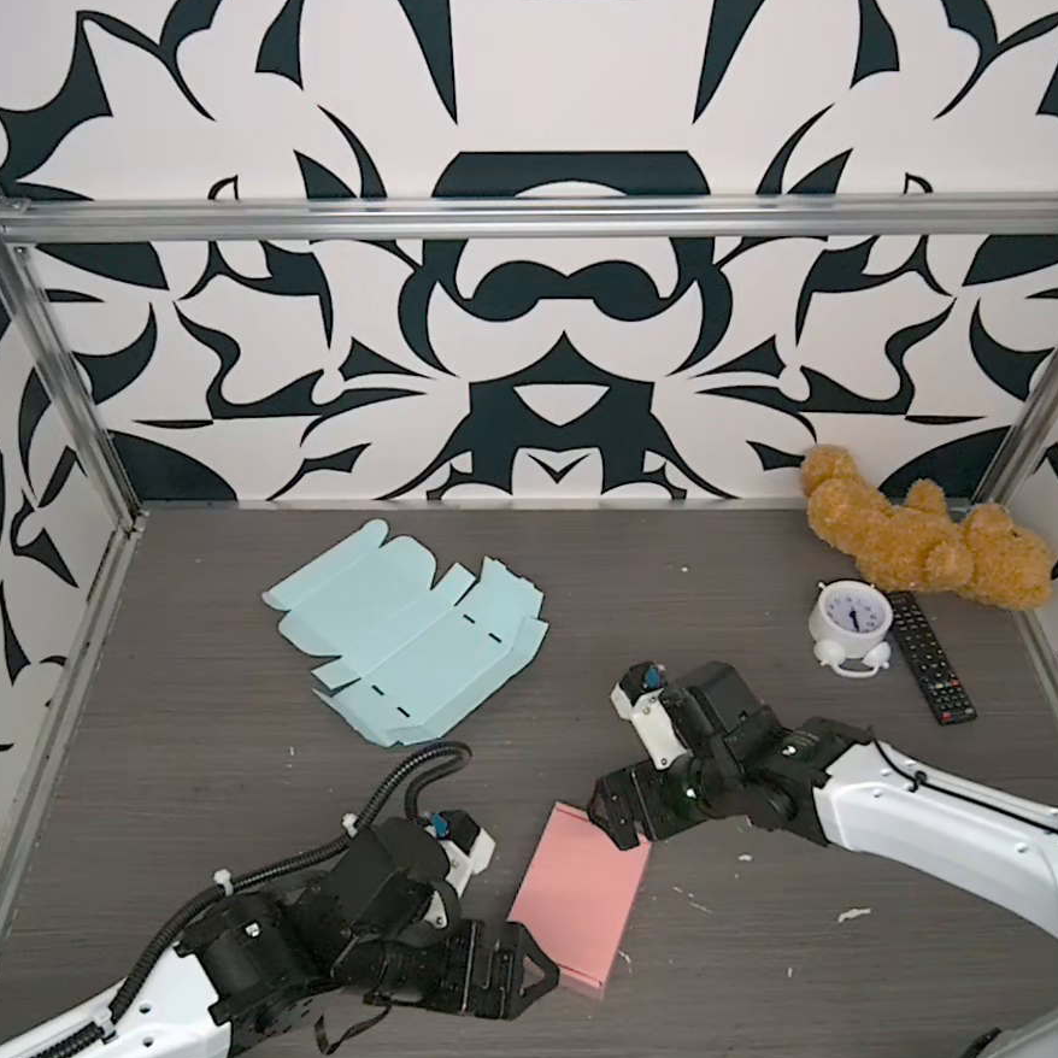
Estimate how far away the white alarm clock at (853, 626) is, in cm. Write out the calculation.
Endpoints: (853, 577), (853, 675)
Real span ~ 12.4 cm
Apparent span = 675 - 577 = 98 px
Focal length ~ 910 px
Distance = focal length * real span / apparent span = 910 * 12.4 / 98 = 115.1 cm
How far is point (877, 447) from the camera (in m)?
1.213
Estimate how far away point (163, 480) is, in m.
1.251
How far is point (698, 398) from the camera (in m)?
1.166
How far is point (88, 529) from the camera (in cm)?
124.1
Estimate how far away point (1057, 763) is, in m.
1.020
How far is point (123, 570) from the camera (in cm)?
121.1
